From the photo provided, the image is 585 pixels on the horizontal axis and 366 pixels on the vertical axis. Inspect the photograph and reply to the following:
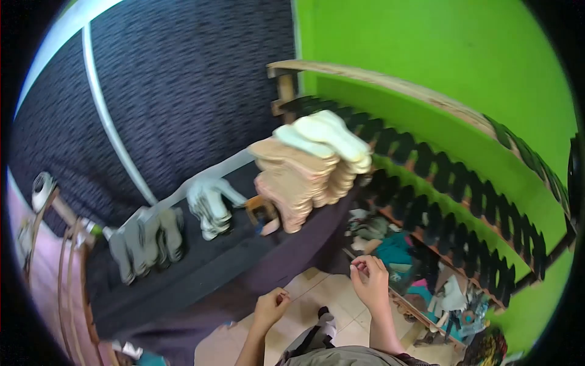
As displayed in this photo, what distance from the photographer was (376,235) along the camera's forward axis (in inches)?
32.29

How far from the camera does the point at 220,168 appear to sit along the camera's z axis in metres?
0.93

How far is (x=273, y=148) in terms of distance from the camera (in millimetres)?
567

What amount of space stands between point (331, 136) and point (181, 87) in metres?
0.69

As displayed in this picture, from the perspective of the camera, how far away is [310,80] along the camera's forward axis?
1123mm

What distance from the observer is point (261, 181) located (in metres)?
0.69

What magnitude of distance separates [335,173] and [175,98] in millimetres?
750

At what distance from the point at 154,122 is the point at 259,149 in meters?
0.54

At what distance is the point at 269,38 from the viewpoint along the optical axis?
762mm

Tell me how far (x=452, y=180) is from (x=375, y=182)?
39.8 cm

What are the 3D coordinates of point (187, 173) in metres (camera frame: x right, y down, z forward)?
(-0.572, -0.038, 0.864)

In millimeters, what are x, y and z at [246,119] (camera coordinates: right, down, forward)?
(-272, -331, 949)

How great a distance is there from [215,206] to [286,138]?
1.134 feet

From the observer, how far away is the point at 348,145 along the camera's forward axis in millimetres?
541

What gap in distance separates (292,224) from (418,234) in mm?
463

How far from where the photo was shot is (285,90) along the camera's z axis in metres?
0.95

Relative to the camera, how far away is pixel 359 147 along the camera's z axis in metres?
0.54

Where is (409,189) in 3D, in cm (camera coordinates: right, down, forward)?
(54.4, 4.0, 79.3)
